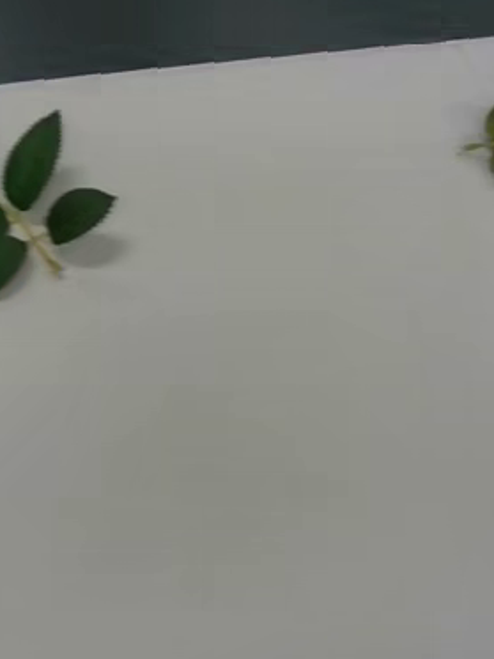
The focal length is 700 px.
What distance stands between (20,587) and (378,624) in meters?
0.174

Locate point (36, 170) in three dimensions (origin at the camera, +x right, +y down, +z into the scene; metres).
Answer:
(-0.121, -0.091, 0.396)

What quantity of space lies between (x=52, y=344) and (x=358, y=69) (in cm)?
30.5

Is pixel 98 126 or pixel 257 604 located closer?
pixel 257 604

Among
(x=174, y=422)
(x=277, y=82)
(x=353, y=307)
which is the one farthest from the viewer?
(x=277, y=82)

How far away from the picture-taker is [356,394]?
39.5 cm

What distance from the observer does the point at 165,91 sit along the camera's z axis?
476 millimetres

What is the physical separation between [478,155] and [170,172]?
217 millimetres

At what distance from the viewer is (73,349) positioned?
373mm

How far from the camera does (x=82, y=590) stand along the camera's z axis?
1.034 feet

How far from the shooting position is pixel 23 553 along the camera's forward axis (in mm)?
317

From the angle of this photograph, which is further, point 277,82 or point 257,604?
point 277,82

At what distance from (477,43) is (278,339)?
1.026ft

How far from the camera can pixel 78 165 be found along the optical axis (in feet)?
1.420

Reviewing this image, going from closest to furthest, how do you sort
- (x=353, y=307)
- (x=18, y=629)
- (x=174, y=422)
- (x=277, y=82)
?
(x=18, y=629) → (x=174, y=422) → (x=353, y=307) → (x=277, y=82)

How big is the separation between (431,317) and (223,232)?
0.135 metres

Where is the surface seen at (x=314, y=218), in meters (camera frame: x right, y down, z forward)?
(0.041, -0.069, 0.449)

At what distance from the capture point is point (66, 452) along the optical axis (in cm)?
34.5

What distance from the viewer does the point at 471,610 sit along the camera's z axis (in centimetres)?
35.0

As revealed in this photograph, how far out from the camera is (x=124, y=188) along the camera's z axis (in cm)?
43.1

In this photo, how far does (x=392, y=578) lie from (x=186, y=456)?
0.397 ft

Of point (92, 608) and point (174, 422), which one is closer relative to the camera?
point (92, 608)

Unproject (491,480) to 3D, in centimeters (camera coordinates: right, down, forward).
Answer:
(13.3, 8.3, 38.7)
